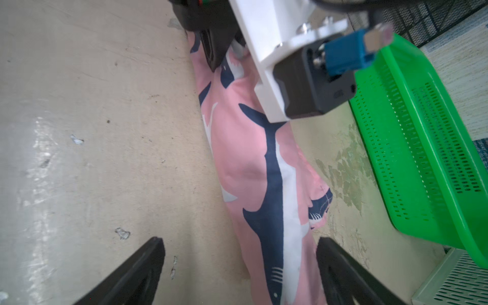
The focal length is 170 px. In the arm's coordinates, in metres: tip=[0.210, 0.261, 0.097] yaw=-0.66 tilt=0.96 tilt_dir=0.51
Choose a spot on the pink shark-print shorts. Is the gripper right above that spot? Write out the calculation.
Pink shark-print shorts: at (277, 194)
Spot straight below the gripper: (199, 239)
Offset right in the picture ~ 0.038 m
Offset up in the picture ~ 0.034 m
Picture right, in the arm's axes = (cos(yaw), sin(yaw)) = (cos(-0.66), sin(-0.66)) = (0.790, -0.613)
Picture up, in the arm's axes = (-sin(yaw), cos(yaw)) = (0.613, 0.790)
Move = offset right * picture right + offset up * picture up = 0.038 * (0.790, -0.613) + 0.034 * (0.613, 0.790) = (0.051, 0.004) m
Target = tip + move = (0.210, 0.261) + (0.051, 0.004) = (0.261, 0.265) m
Distance to move = sqrt(0.051**2 + 0.004**2) = 0.051 m
Lined up (within 0.02 m)? 0.051 >= 0.02, so no
